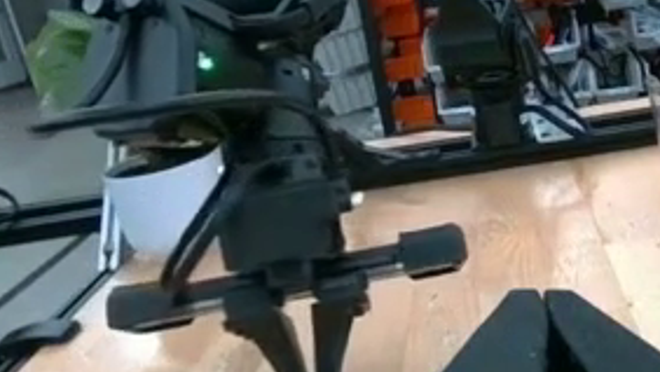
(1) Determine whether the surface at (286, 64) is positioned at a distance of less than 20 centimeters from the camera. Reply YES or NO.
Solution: NO
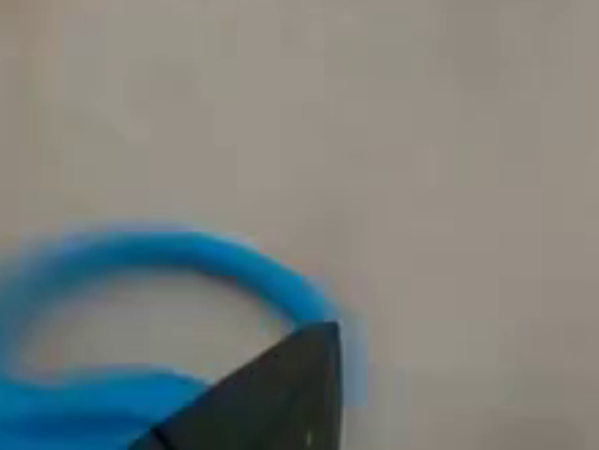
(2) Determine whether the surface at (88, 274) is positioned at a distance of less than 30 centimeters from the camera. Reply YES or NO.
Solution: YES
